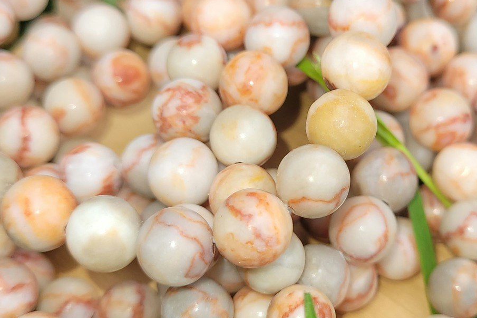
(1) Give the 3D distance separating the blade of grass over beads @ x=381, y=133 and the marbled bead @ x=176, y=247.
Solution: The vector from the blade of grass over beads @ x=381, y=133 to the marbled bead @ x=176, y=247 has a length of 0.029 meters.
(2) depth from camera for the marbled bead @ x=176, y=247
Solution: As far as I can tell, the marbled bead @ x=176, y=247 is 0.103 meters from the camera.
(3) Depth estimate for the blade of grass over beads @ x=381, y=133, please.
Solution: As far as I can tell, the blade of grass over beads @ x=381, y=133 is 0.119 meters from the camera.
